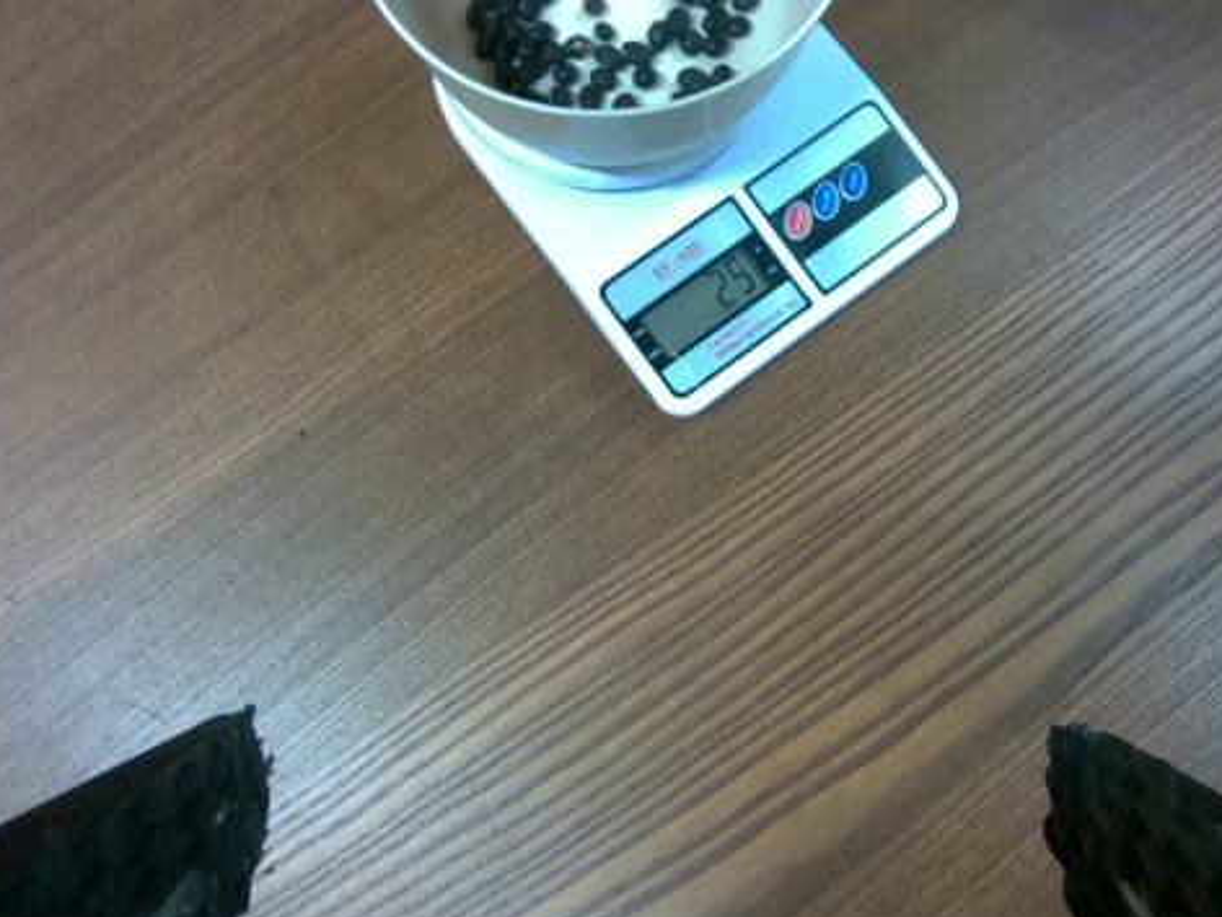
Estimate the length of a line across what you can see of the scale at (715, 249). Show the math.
True size ≈ 15.0 cm
Edge pixels: (553, 263), (841, 47)
Size in pixels = √((841 - 553)² + (263 - 47)²) = 360 px
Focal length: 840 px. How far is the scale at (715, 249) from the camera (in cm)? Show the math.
Distance from the camera = focal length × true size / size in pixels = 840 × 15.0 / 360 = 35.0 cm
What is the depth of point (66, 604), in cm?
32.7
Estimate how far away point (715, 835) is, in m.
0.32
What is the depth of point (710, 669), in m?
0.33
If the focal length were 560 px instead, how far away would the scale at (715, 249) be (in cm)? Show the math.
Distance from the camera = focal length × true size / size in pixels = 560 × 15.0 / 360 = 23.3 cm
